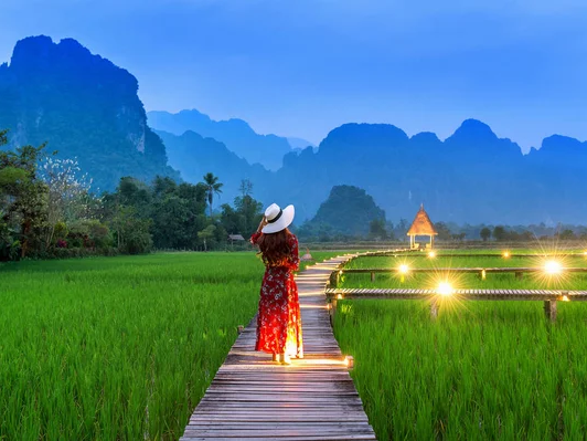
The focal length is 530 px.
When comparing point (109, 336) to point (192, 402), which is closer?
point (192, 402)

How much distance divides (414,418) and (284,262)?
6.23 ft

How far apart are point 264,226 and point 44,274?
1521cm

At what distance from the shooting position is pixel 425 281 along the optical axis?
15.1 m

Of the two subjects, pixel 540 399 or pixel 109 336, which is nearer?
pixel 540 399

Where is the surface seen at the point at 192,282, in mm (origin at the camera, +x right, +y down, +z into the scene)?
(-2891, 1770, 15016)

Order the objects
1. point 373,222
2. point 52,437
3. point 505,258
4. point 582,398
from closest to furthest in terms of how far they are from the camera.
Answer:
point 52,437 → point 582,398 → point 505,258 → point 373,222

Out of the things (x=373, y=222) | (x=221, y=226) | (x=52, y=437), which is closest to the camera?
(x=52, y=437)

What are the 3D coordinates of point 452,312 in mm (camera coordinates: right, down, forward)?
(2848, 1638, 9456)

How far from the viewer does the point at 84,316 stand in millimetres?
8351

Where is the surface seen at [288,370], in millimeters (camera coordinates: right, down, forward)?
(-46, 1377, 4828)

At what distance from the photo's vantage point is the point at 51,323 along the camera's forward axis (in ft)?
25.2

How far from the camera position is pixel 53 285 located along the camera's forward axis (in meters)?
13.8

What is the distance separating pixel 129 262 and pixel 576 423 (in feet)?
86.9

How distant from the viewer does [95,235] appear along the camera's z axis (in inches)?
1433

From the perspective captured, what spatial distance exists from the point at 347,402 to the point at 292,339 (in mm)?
1428

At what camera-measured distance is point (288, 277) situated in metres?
5.22

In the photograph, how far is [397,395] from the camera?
4.23m

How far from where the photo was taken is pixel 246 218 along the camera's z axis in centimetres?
6123

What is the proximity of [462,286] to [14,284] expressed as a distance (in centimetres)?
1189

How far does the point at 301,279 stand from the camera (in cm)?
1426

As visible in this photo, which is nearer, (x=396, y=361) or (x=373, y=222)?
(x=396, y=361)

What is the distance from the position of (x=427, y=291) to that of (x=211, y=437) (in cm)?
618
